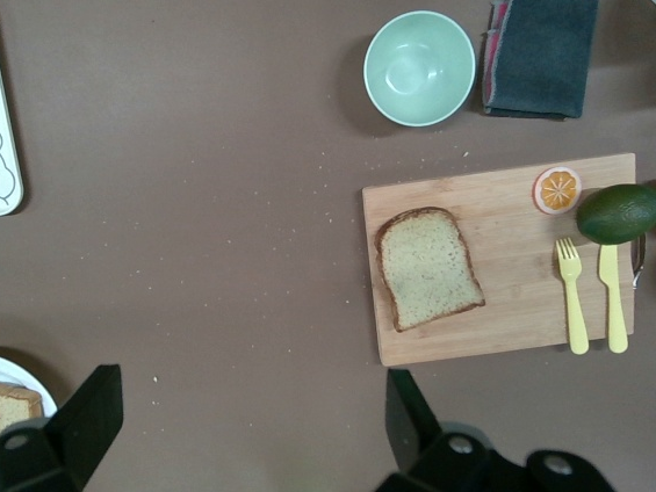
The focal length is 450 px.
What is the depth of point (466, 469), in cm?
9.6
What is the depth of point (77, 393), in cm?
12.8
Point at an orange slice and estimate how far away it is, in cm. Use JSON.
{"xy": [556, 193], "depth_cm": 54.0}
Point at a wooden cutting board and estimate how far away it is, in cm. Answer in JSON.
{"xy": [510, 236], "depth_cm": 55.5}
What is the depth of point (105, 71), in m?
0.537
